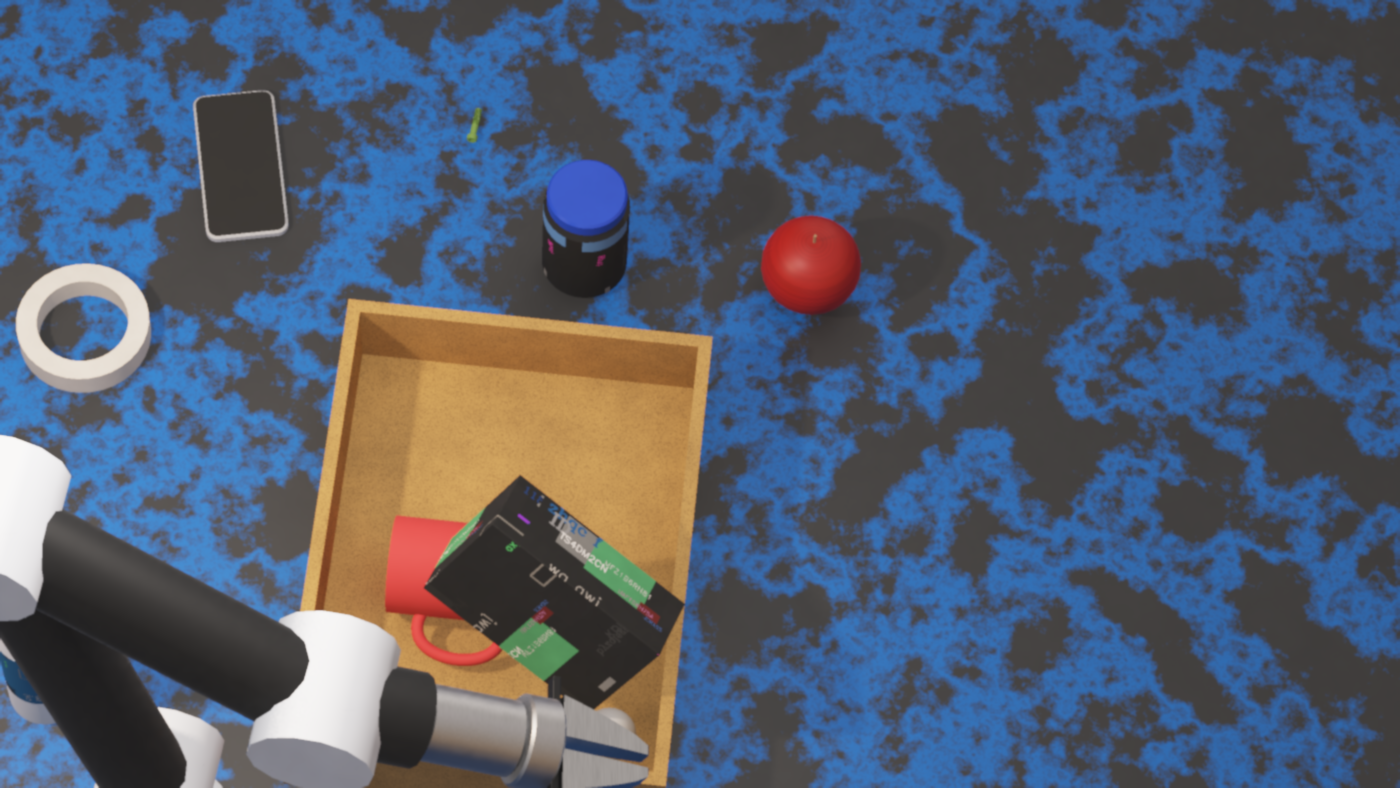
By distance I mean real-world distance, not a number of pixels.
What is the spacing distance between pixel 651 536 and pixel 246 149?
50.0 centimetres

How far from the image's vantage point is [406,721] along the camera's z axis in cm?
273.8

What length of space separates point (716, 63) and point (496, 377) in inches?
14.49

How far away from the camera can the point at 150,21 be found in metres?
3.490

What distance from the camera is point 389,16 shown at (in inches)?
137.97

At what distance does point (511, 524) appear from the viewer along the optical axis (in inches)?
120.23

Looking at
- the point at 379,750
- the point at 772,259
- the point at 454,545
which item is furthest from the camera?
the point at 772,259

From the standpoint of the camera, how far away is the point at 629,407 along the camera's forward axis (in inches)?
131.04

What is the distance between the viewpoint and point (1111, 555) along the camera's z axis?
3.287 metres

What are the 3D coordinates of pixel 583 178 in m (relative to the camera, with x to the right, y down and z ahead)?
(-0.096, -0.178, 3.298)

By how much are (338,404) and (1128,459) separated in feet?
2.156

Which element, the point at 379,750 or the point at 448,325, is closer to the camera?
the point at 379,750

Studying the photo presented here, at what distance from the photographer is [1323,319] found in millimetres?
3403

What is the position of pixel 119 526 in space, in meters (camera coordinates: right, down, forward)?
(-0.472, 0.108, 3.258)

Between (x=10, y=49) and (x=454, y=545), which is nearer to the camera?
(x=454, y=545)

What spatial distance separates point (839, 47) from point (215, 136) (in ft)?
1.804

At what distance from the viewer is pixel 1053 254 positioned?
3421 millimetres
